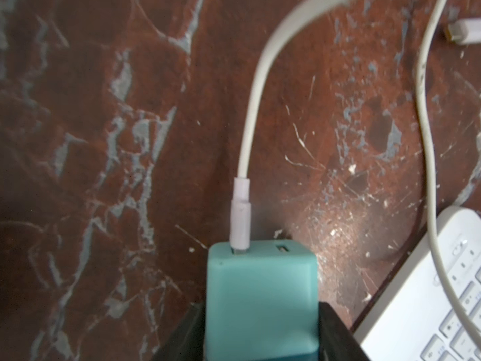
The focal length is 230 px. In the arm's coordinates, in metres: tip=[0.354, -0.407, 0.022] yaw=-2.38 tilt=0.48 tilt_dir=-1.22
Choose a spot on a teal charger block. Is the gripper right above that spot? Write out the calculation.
Teal charger block: pixel (262, 306)
Spot straight below the gripper: (260, 314)
Error right in the picture ≈ -0.003 m
Error up in the picture ≈ 0.013 m
Picture right, in the arm's axes = (cos(yaw), sin(yaw)) = (cos(-2.38), sin(-2.38)) = (-0.724, -0.690)
Picture up, in the arm's axes = (-sin(yaw), cos(yaw)) = (0.690, -0.724)
Move = error right × picture right + error up × picture up = -0.003 × (-0.724, -0.690) + 0.013 × (0.690, -0.724) = (0.011, -0.007) m
Goal = tip + move = (0.354, -0.407) + (0.011, -0.007) = (0.365, -0.414) m
Distance to move = √(0.011² + (-0.007)²) = 0.013 m
Lined up (within 0.02 m)? 0.013 < 0.02, so yes
